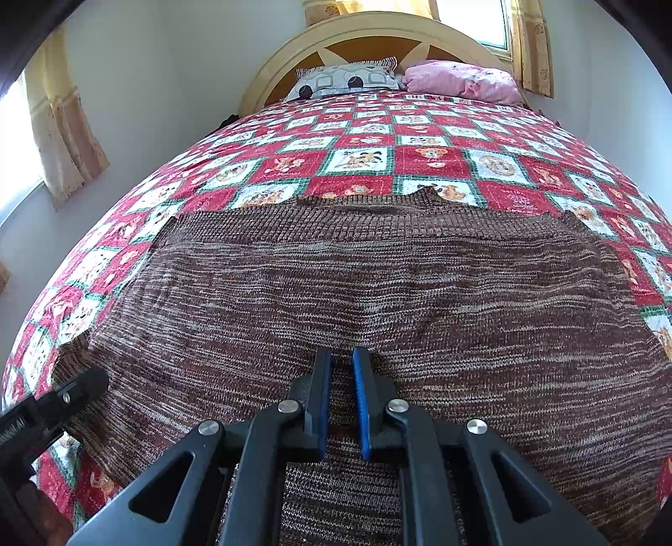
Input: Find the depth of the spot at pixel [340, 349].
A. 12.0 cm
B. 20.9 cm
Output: A. 12.0 cm
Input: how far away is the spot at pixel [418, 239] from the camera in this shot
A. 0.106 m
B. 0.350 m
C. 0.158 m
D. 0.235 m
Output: C. 0.158 m
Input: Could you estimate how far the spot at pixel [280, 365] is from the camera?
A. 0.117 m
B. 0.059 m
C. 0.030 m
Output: A. 0.117 m
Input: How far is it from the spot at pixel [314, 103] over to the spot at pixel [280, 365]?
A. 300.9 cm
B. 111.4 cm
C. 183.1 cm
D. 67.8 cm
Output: B. 111.4 cm
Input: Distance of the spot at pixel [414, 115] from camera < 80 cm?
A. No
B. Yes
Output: B. Yes
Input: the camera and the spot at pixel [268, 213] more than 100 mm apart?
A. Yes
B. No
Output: A. Yes
